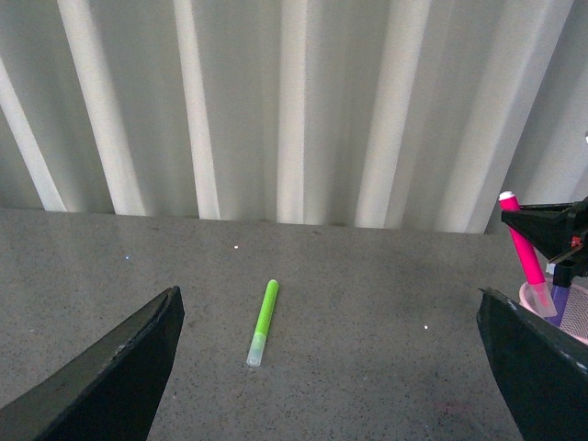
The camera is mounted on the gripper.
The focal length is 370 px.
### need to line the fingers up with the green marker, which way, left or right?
Left

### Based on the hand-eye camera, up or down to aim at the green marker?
Down

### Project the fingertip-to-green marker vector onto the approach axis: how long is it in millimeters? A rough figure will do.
Roughly 226 millimetres

